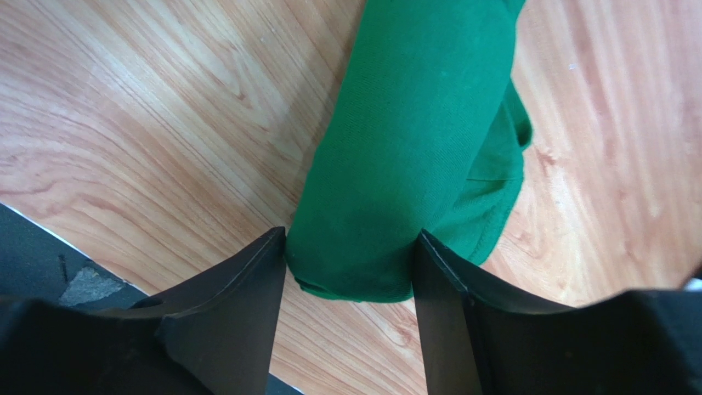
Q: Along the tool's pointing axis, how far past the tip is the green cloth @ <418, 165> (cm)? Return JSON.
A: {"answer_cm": 1.3}
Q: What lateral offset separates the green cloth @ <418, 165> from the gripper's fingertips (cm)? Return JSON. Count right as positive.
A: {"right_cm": 2.8}
